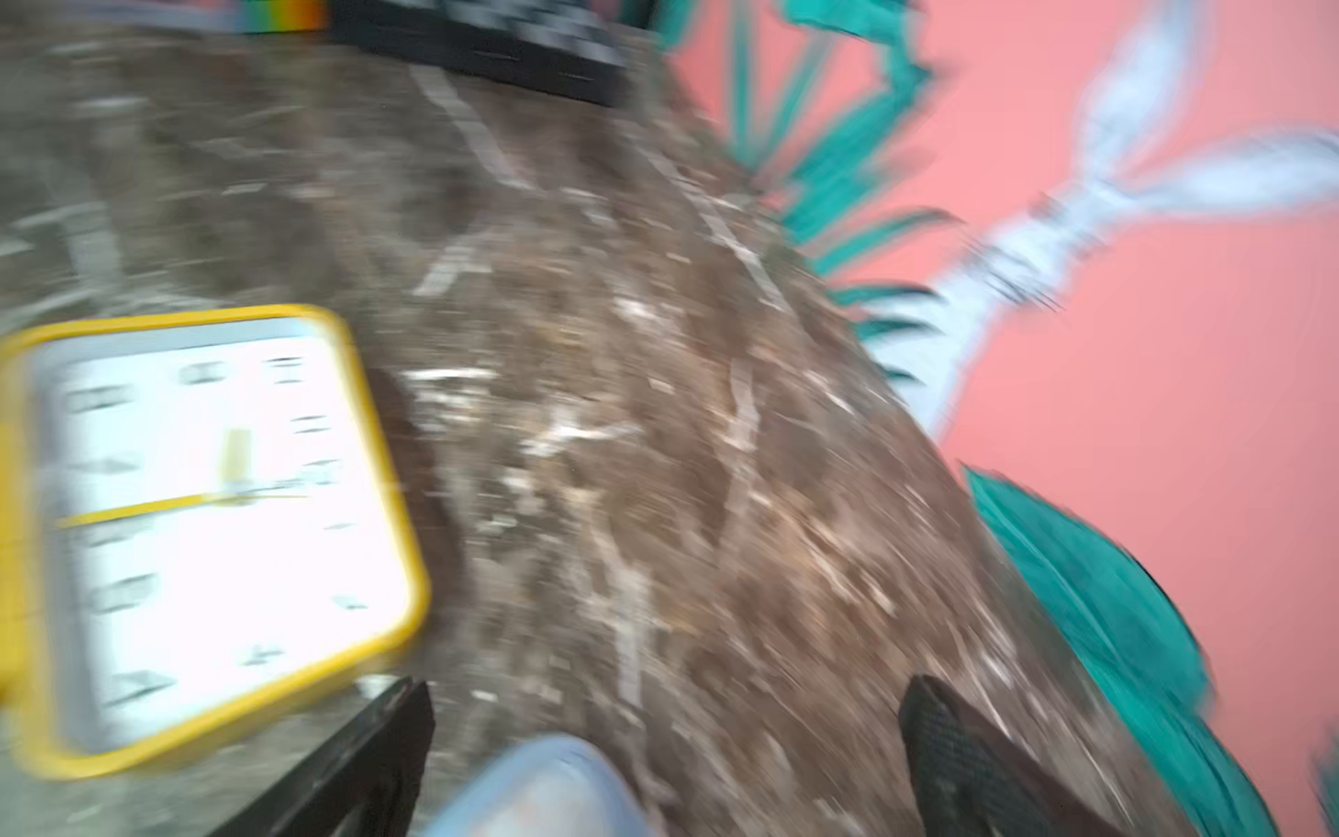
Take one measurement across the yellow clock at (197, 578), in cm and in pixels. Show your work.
Physical size: about 17.3 cm
Edge pixels: (124, 319), (237, 719)
Apparent size = sqrt((237 - 124)^2 + (719 - 319)^2) = 416 px
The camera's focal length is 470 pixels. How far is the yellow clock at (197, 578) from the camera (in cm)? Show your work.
Distance = focal length * physical size / apparent size = 470 * 17.3 / 416 = 19.5 cm
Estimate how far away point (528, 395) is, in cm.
28.8
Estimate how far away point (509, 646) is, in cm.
22.0
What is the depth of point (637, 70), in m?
0.554
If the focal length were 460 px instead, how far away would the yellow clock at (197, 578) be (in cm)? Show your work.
Distance = focal length * physical size / apparent size = 460 * 17.3 / 416 = 19.1 cm
